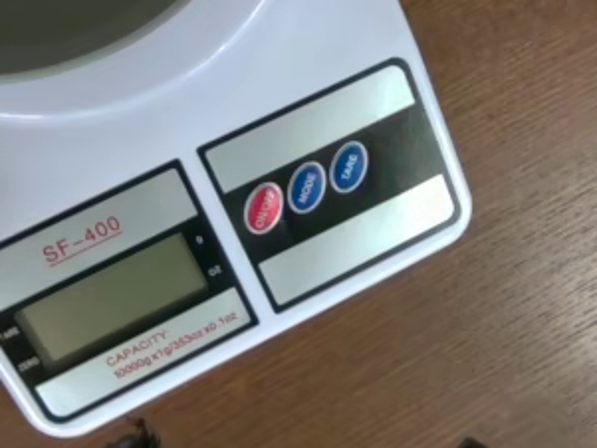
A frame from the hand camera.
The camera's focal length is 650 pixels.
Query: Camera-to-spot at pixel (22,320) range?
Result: 18.3 cm.
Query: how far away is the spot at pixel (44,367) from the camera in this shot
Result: 18.6 cm.
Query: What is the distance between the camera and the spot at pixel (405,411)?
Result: 22.5 cm.
